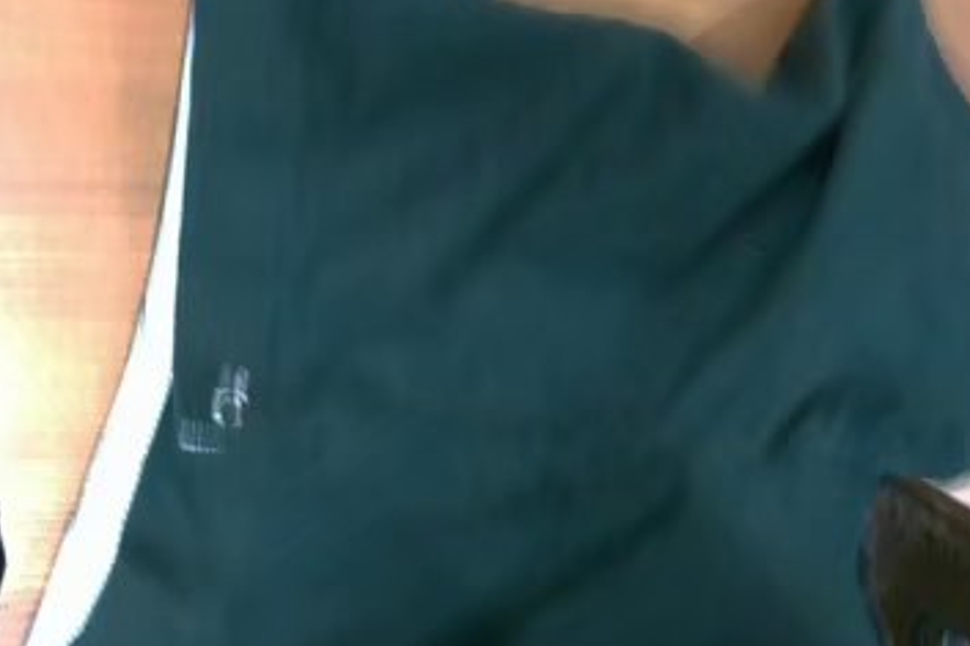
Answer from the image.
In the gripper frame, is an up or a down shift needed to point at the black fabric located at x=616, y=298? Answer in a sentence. You'd move down.
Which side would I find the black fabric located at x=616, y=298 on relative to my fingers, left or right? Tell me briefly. The black fabric located at x=616, y=298? right.
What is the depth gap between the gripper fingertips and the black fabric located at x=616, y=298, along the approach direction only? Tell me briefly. About 273 mm, forward only.
